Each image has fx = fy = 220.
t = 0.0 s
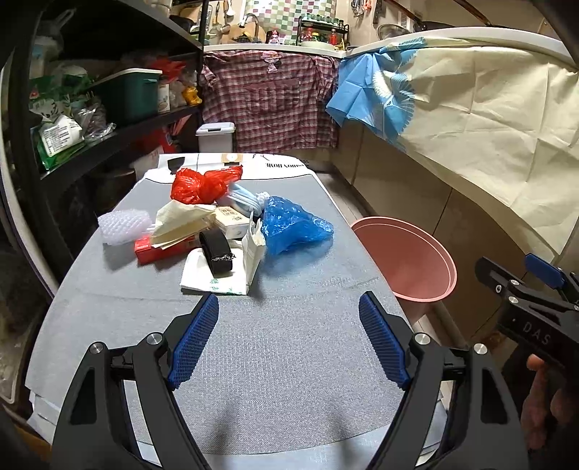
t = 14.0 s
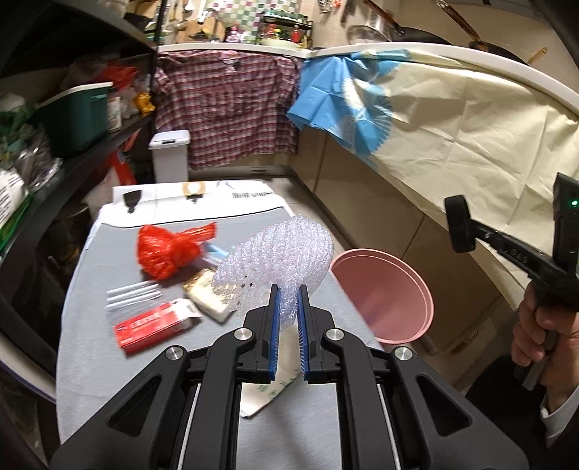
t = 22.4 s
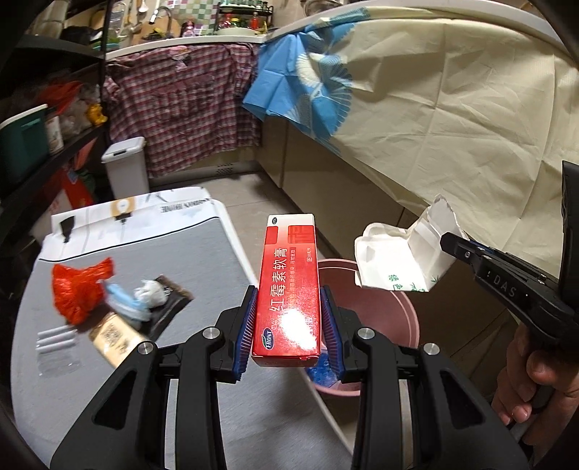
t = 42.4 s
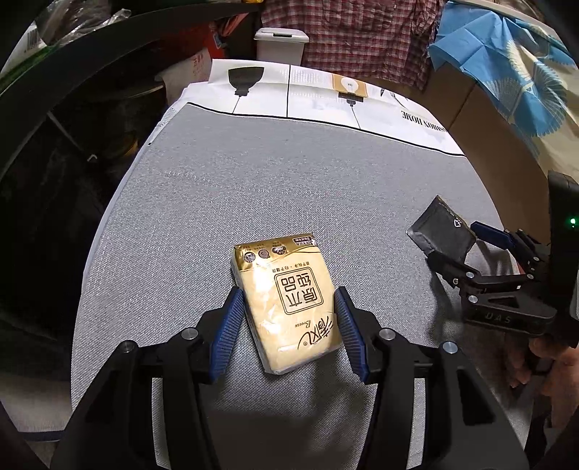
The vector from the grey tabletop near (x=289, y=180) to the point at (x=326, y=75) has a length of 225 millimetres.
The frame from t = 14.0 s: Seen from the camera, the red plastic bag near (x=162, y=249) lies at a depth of 283 millimetres.
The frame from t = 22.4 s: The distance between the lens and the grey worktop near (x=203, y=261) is 314 millimetres.
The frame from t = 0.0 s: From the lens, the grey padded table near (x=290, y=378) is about 168 millimetres away.
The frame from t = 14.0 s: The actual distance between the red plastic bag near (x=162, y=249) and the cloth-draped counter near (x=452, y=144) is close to 590 millimetres.
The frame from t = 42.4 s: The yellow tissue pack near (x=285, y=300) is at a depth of 110 millimetres.
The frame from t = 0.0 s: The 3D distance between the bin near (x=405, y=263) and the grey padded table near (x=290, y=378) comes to 441 millimetres.
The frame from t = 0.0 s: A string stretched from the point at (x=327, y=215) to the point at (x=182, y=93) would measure 1104 millimetres.
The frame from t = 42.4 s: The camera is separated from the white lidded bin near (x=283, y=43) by 552 millimetres.
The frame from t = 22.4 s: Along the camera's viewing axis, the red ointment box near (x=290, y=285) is 118 millimetres out.
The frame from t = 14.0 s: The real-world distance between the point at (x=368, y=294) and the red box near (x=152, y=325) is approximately 507 millimetres.
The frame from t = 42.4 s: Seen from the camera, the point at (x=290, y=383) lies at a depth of 111 millimetres.
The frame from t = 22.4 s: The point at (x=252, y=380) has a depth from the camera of 191 millimetres.
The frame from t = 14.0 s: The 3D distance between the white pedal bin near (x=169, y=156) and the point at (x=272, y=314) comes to 1002 millimetres.
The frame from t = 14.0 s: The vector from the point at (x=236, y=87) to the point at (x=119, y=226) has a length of 942 millimetres.
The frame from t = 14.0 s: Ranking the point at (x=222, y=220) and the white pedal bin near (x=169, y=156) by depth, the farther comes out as the white pedal bin near (x=169, y=156).
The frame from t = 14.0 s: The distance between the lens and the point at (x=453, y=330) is 422 millimetres.
